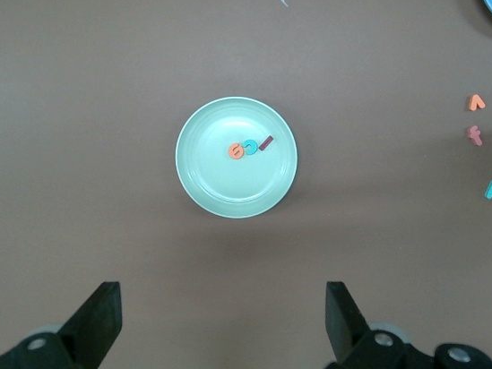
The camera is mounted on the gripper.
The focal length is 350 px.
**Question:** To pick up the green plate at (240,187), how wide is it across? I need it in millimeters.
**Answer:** 196 millimeters

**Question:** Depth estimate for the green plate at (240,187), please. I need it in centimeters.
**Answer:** 58.3 centimeters

